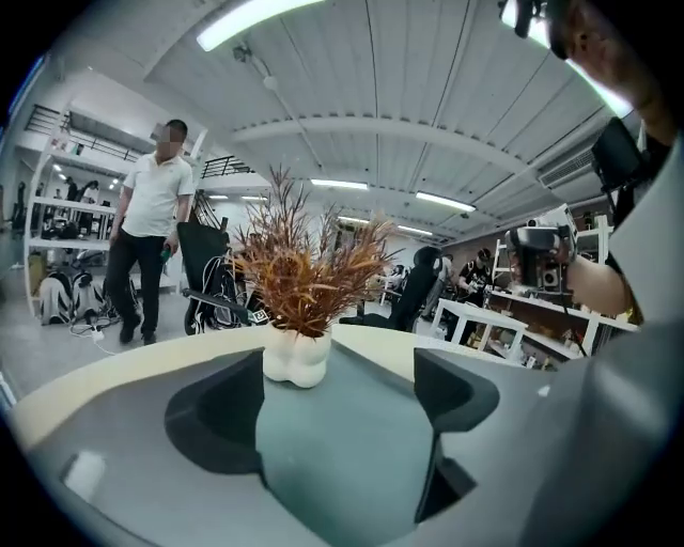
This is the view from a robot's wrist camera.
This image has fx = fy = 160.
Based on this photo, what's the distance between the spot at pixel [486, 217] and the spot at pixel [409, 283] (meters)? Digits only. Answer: 4.12
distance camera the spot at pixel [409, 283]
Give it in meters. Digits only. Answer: 1.02
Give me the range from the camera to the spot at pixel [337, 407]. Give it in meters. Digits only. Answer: 0.17
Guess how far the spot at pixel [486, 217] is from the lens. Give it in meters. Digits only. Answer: 3.14
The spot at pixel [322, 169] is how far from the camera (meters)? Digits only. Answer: 3.35
